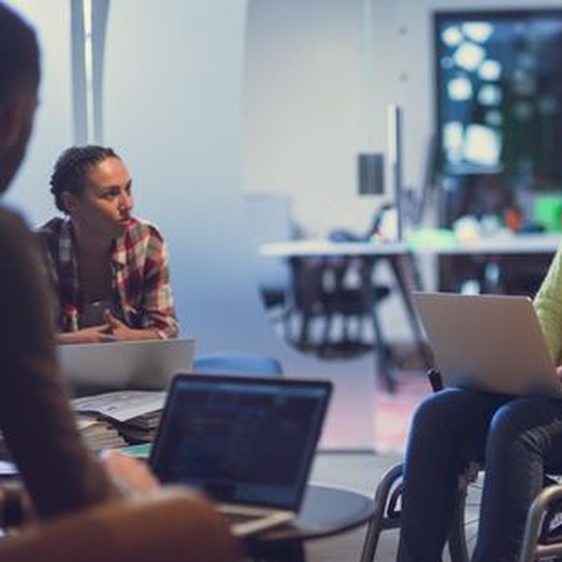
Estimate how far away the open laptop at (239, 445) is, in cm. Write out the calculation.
Opposite edges: (148, 455), (316, 454)
Actual size ≈ 20.0 cm
Apparent size = √((316 − 148)² + (455 − 454)²) = 168 px
Focal length ≈ 2200 px
Distance from the camera = focal length × actual size / apparent size = 2200 × 20.0 / 168 = 261.9 cm
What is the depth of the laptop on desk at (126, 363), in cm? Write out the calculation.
Opposite edges: (62, 370), (192, 363)
Actual size ≈ 23.1 cm
Apparent size = √((192 − 62)² + (370 − 363)²) = 130 px
Distance from the camera = focal length × actual size / apparent size = 2200 × 23.1 / 130 = 390.9 cm
